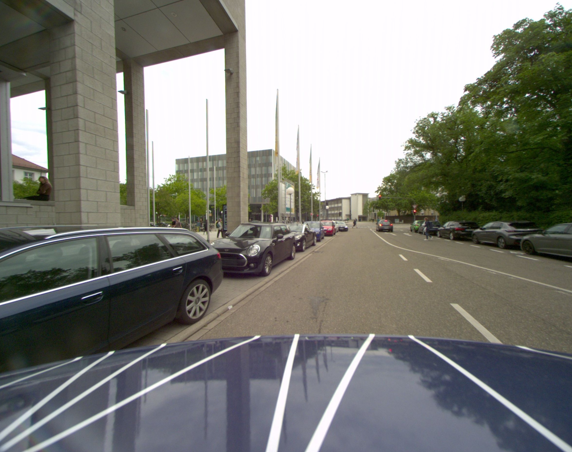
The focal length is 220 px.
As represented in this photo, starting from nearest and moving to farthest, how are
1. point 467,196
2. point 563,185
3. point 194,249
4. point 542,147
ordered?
point 194,249, point 563,185, point 542,147, point 467,196

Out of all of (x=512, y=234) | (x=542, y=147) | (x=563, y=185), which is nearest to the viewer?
(x=512, y=234)

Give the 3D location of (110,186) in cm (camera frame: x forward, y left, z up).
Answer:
(441, 332, 75)

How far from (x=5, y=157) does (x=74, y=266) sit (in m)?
5.81

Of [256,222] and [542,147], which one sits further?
[256,222]

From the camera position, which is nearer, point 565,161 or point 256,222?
point 565,161

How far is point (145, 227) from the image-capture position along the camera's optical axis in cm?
1119

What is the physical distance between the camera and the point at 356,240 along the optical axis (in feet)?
57.9

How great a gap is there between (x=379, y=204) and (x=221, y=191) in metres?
46.4

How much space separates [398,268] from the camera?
734 cm

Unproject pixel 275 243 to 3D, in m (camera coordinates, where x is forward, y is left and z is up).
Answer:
(6.84, 0.30, -0.54)

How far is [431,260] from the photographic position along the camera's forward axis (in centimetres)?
848

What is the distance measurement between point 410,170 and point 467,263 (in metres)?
24.3

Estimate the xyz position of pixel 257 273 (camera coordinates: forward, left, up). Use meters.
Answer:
(5.66, 0.71, -1.18)

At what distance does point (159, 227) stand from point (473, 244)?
3192cm

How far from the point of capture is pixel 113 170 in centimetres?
444

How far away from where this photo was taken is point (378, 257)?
9.50 meters

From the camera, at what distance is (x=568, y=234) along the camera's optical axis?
745cm

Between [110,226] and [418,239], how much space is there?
19449mm

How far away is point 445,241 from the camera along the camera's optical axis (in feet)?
52.4

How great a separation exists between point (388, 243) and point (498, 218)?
30.3 ft

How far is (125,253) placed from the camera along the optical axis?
8.98 feet

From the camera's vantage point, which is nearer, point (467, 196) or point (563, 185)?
point (563, 185)
